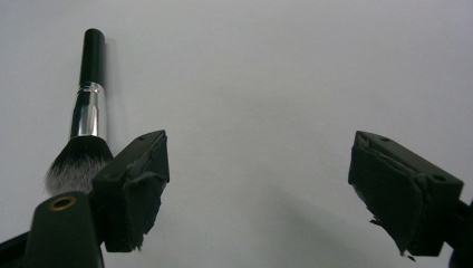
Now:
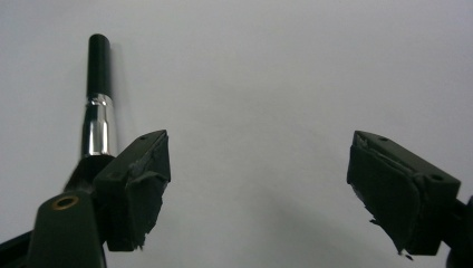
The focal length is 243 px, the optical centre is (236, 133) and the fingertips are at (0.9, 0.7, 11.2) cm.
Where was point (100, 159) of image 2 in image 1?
[89, 140]
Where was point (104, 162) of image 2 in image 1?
[92, 144]
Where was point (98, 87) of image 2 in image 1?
[91, 76]
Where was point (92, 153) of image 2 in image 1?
[80, 134]
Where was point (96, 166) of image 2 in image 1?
[84, 146]
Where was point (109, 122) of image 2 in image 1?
[100, 108]
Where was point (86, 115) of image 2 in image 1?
[78, 100]
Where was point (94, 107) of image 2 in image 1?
[86, 94]
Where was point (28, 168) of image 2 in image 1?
[21, 152]
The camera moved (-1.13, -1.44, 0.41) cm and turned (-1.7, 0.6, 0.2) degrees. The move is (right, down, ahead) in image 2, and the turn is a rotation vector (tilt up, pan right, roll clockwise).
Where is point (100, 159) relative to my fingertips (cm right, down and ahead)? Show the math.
Same point in image 1: (89, 140)
Lens distortion: small
With the camera's turn undone = (89, 140) rotated by (1.7, -0.6, -0.2) degrees = (86, 133)
Shift in y = 133 - 159 = -26 px
Pixels from centre = 133 - 133 = 0 px
Depth = (focal length × move down - pixels from centre × move ahead) / shift = (243 × (-1.44) - 0 × 0.41) / (-26) = (-349.92 - 0) / (-26) = -349.92 / (-26) = 13.5 cm
Right of the camera = (x - centre x) × depth / focal length = (100 - 236) × 13.5 / 243 = -7.6 cm
Down from the camera = (y - centre y) × depth / focal length = (159 - 133) × 13.5 / 243 = 1.4 cm
From the fingertips = (right, down, depth) - fingertips = (-7.6, 1.4, 13.5) - (0.9, 0.7, 11.2) = (-8.5, 0.7, 2.3) cm
Would the fingertips close on that exact spot? no
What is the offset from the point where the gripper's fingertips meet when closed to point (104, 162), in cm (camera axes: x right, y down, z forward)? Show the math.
Same point in image 1: (92, 144)
Lens distortion: small
With the camera's turn undone = (92, 144) rotated by (1.7, -0.6, -0.2) degrees = (89, 137)
Shift in y = 137 - 162 = -25 px
Pixels from centre = 137 - 133 = 4 px
Depth = (focal length × move down - pixels from centre × move ahead) / shift = (243 × (-1.44) - 4 × 0.41) / (-25) = (-349.92 - 1.64) / (-25) = -351.56 / (-25) = 14.1 cm
Right of the camera = (x - centre x) × depth / focal length = (104 - 236) × 14.1 / 243 = -7.7 cm
Down from the camera = (y - centre y) × depth / focal length = (162 - 133) × 14.1 / 243 = 1.7 cm
From the fingertips = (right, down, depth) - fingertips = (-7.7, 1.7, 14.1) - (0.9, 0.7, 11.2) = (-8.6, 1.0, 2.9) cm
Would the fingertips close on that exact spot? no
